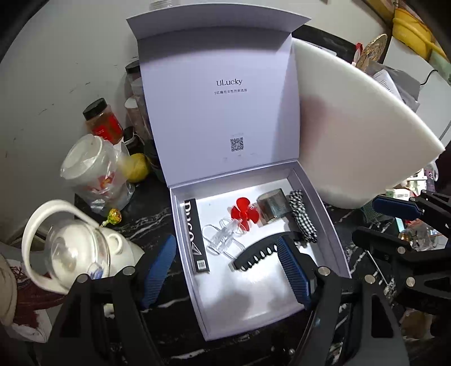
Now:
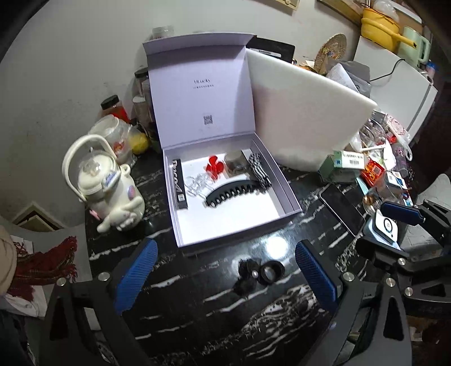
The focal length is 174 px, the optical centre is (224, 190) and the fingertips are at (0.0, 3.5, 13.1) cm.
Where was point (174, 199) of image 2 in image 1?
[191, 263]
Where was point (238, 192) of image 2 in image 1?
[275, 249]
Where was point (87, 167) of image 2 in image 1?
[58, 253]
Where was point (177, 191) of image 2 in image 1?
[195, 254]
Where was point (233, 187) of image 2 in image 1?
[269, 244]
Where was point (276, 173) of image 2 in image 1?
[323, 221]
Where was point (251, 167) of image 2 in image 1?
[293, 214]
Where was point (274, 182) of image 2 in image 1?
[319, 234]
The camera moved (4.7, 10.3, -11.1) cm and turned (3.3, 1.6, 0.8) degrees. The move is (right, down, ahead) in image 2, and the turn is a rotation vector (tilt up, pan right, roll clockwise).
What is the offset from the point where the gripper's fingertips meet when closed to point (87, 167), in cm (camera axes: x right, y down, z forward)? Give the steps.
Same point in image 1: (58, 253)
Lens distortion: too large to triangulate
Depth by eye ≈ 20.0 cm
Right of the camera ≈ -20.9 cm
Down from the camera ≈ -3.5 cm
Offset = (right, down, depth) − fingertips = (-20.9, -3.5, 20.0) − (0.0, 3.5, 13.1) = (-20.9, -7.0, 6.9) cm
Between the fingers? no
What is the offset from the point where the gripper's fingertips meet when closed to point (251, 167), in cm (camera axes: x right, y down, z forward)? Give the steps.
Same point in image 1: (293, 214)
Lens distortion: small
With the camera's turn undone = (293, 214) rotated by (-3.3, -1.6, -0.8) degrees = (288, 223)
Shift in y = 223 − 167 = 56 px
Pixels from centre = 223 − 190 = 33 px
Depth = (focal length × move down − pixels from centre × move ahead) / shift = (174 × 10.3 − 33 × (-11.1)) / 56 = (1792.2 − (-366.3)) / 56 = 2158.5 / 56 = 38.5 cm
Right of the camera = (x − centre x) × depth / focal length = (251 − 224) × 38.5 / 174 = 6.0 cm
Down from the camera = (y − centre y) × depth / focal length = (167 − 190) × 38.5 / 174 = -5.1 cm
Offset = (right, down, depth) − fingertips = (6.0, -5.1, 38.5) − (0.0, 3.5, 13.1) = (6.0, -8.6, 25.4) cm
Between the fingers? no
